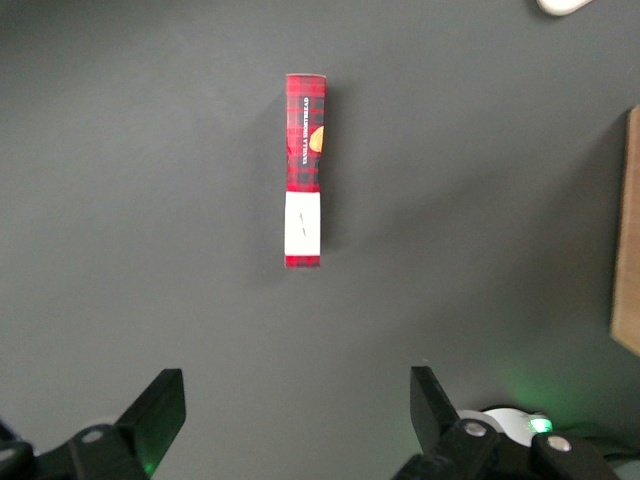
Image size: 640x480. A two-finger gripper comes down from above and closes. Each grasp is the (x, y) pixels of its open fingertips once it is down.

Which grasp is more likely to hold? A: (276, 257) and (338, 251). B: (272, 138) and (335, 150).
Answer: B

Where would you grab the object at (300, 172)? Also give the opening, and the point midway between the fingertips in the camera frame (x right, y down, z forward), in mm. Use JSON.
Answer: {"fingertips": [[279, 173], [326, 175]], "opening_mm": 54, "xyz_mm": [-23, -82, 447]}

